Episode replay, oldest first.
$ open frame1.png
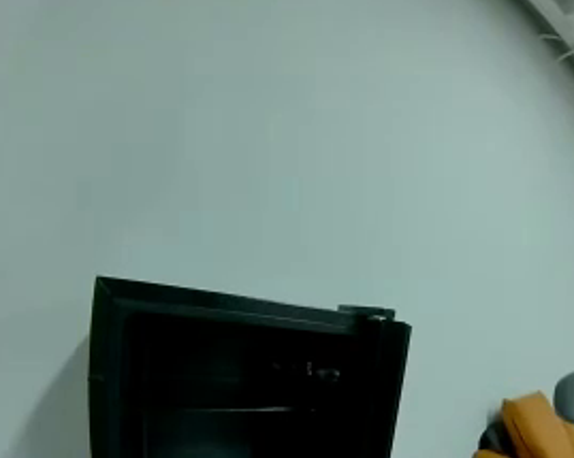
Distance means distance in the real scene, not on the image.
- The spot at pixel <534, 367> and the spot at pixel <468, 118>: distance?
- 118.2 cm
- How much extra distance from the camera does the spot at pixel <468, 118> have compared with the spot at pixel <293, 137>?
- 24.1 cm
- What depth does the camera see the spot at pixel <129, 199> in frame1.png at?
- 74.9 cm
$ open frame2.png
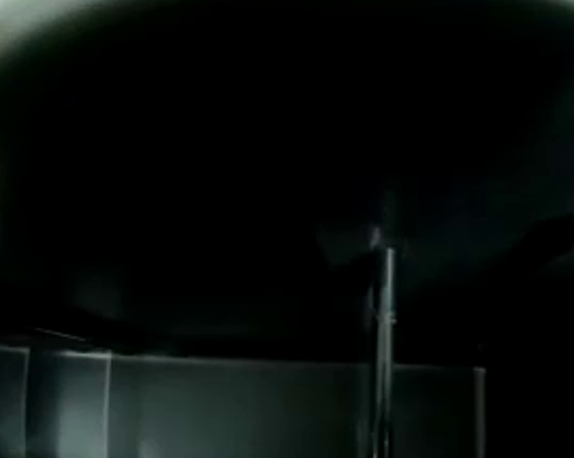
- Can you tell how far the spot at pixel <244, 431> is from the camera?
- 28.6 cm
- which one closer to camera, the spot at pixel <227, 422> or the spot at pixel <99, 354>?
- The spot at pixel <227, 422>
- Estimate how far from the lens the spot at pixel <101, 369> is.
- 35.5 cm
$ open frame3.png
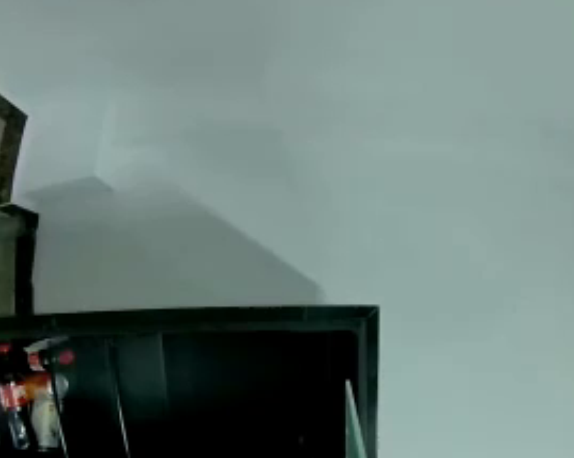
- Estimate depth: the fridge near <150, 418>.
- 72.7 cm
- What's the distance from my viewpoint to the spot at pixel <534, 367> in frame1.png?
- 113.0 cm
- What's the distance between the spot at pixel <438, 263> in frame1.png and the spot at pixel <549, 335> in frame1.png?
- 90.1 cm
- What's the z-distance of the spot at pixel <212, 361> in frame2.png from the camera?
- 32.3 cm
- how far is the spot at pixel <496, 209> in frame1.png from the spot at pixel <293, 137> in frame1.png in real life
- 82.5 cm
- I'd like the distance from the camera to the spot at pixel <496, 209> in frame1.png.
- 112.4 cm
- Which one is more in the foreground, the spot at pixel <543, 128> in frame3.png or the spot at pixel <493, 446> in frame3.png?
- The spot at pixel <493, 446> in frame3.png
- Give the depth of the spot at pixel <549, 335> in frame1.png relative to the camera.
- 119.6 cm
